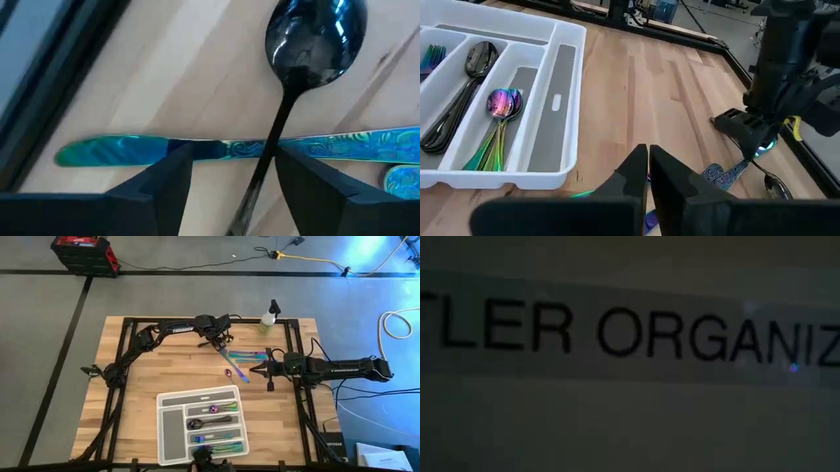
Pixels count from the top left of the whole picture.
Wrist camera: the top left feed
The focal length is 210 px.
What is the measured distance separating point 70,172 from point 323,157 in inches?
6.67

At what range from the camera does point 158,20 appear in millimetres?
138

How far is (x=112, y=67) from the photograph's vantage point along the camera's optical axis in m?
0.14

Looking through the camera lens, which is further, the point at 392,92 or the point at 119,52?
the point at 119,52

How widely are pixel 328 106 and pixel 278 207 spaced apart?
0.07 metres

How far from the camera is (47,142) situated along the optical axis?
0.15 metres

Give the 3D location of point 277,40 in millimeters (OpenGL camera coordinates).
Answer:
(35, 42, -112)

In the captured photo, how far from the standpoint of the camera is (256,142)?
0.401 ft

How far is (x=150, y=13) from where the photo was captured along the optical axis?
13.8 centimetres

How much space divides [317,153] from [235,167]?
1.86 inches

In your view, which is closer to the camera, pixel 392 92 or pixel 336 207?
pixel 336 207

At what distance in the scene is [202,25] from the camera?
132mm

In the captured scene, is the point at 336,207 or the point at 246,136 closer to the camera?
the point at 336,207

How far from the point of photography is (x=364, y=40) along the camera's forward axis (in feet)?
0.38

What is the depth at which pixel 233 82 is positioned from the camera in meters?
0.13

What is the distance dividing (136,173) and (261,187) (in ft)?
0.27

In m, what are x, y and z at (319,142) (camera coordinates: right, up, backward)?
(0.059, -0.012, -0.116)
